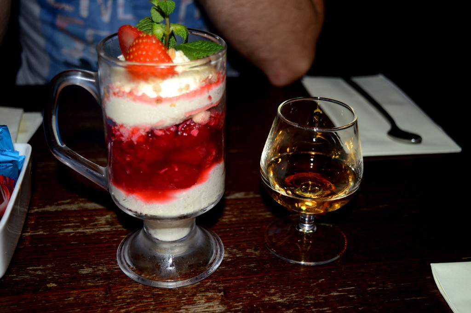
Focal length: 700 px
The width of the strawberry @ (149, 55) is 28 mm.
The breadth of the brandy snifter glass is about 69 mm.
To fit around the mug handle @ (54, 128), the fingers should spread 40 mm.
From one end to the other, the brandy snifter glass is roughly 115 mm.
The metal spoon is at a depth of 615 mm.
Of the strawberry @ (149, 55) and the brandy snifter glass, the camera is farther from the brandy snifter glass.
